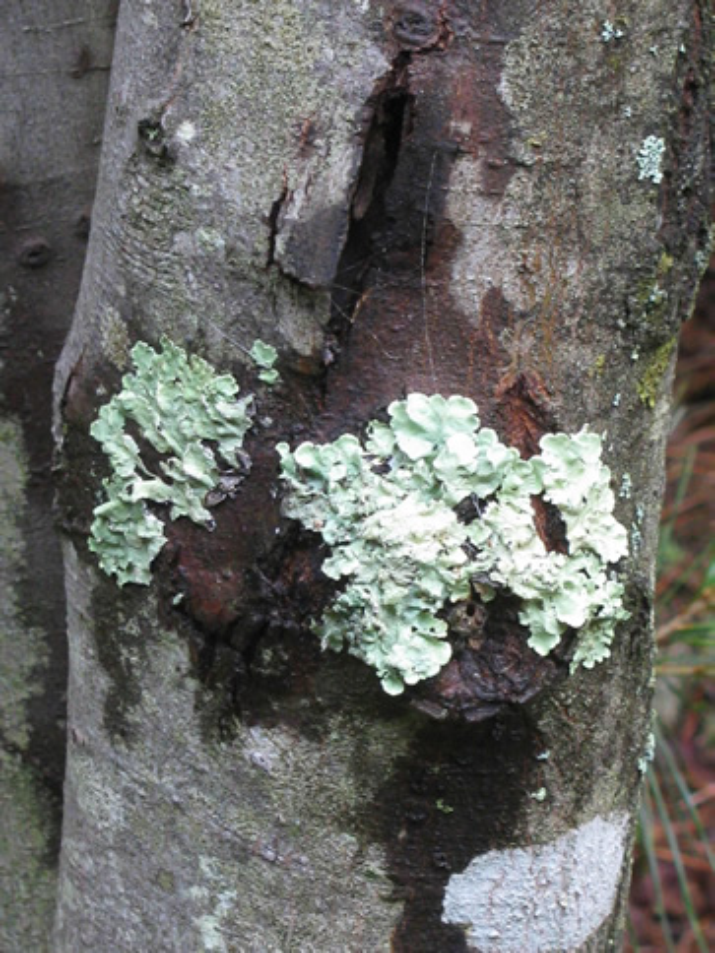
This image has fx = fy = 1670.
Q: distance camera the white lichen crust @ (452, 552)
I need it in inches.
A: 19.1
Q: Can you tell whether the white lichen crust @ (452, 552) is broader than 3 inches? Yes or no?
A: yes
